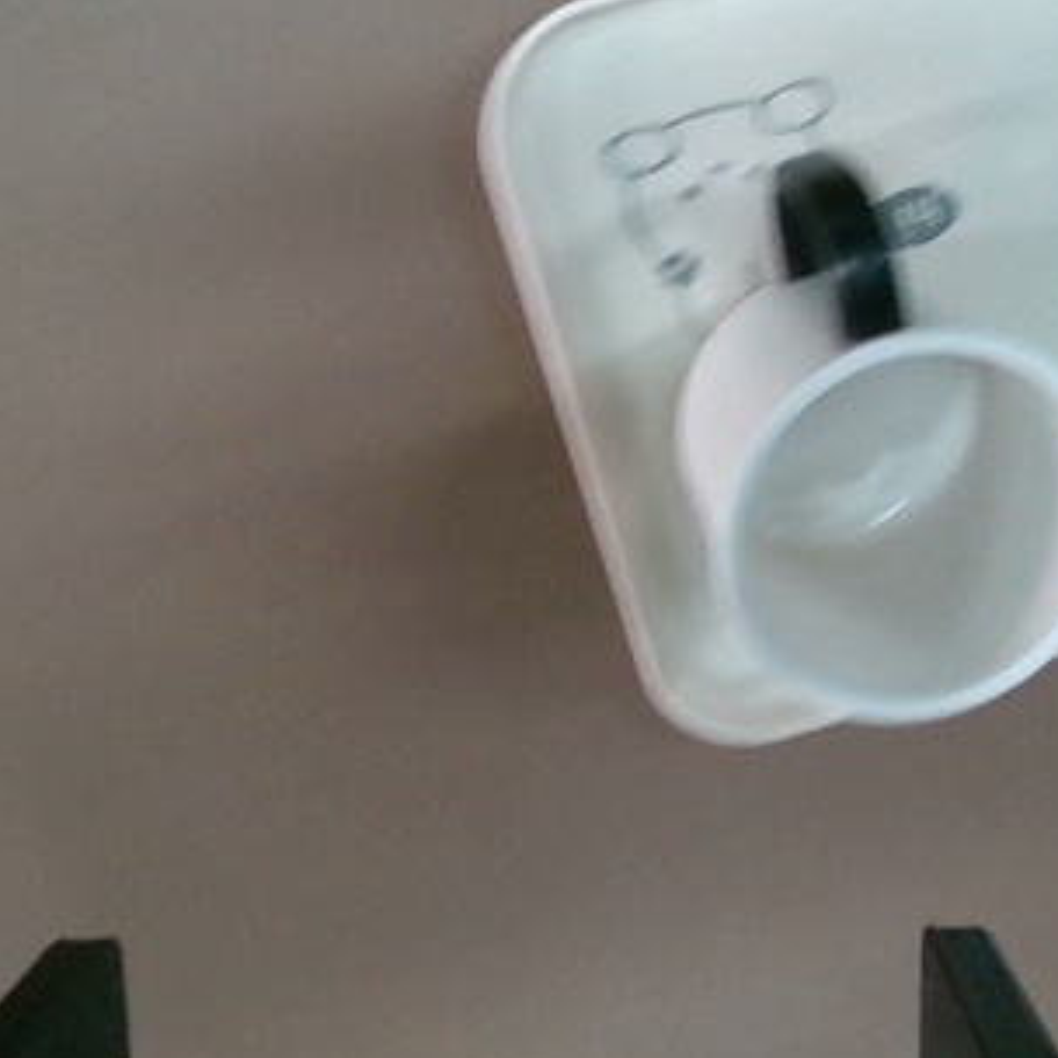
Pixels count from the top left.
Q: Not the length, the width: how wide is the cup at x=903, y=488 (centimeters)?
A: Roughly 11.6 cm
Q: How far off is the cup at x=903, y=488 from whoever took this picture (centimeters)?
A: Roughly 39.3 cm
